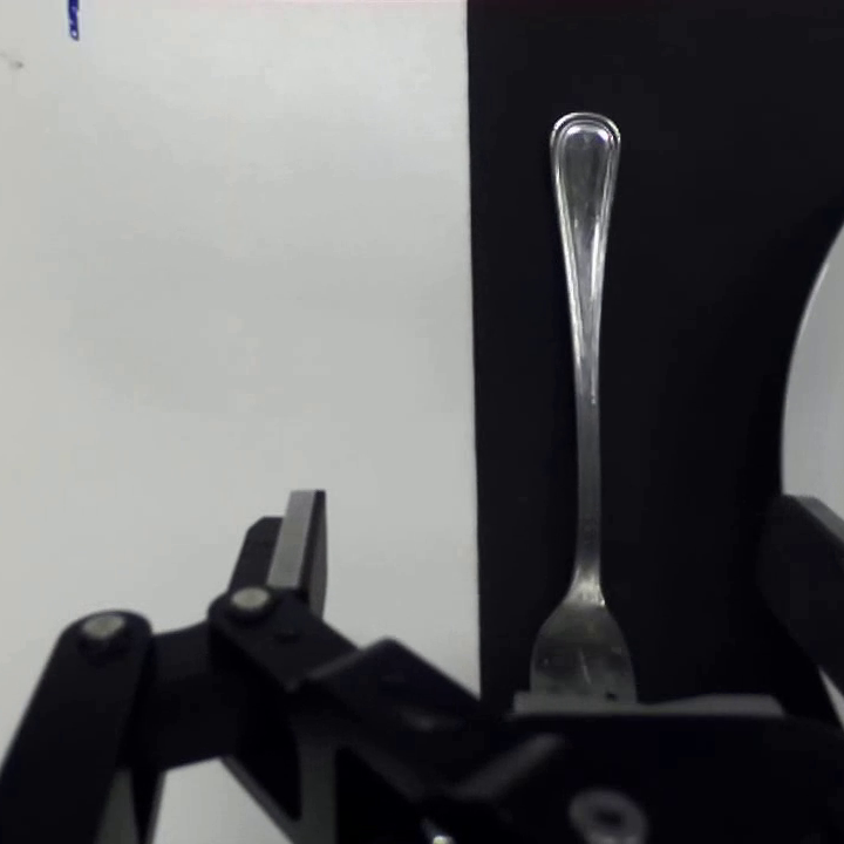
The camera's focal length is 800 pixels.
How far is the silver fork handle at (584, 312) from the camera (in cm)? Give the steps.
Actual size ≈ 12.0 cm
Edges: (584, 114), (584, 579)
Size in pixels = 579 − 114 = 465 px
Depth = focal length × actual size / size in pixels = 800 × 12.0 / 465 = 20.6 cm
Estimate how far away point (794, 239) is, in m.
0.211
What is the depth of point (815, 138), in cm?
21.5
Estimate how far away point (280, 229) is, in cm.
20.4
